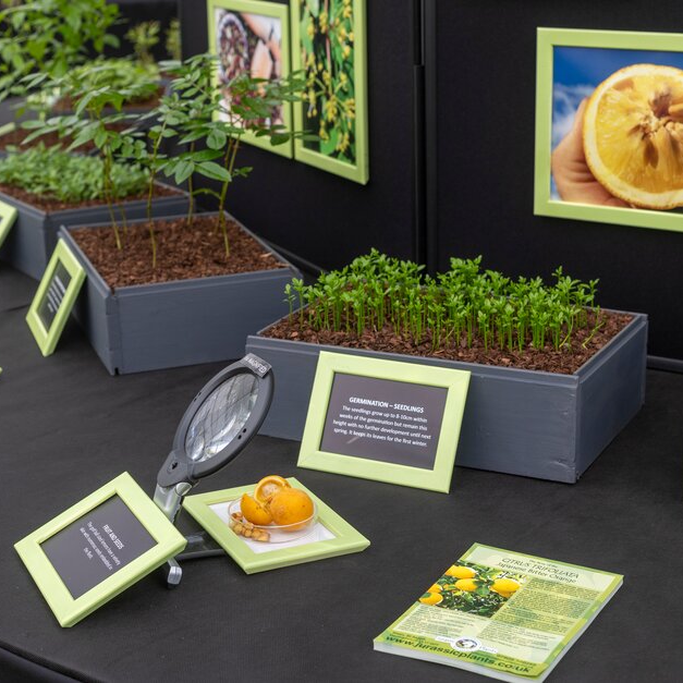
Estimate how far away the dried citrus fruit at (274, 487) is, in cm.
191.6
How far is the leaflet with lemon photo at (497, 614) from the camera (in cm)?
167.0
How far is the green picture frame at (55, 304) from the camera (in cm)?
283.2
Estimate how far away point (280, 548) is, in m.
1.883
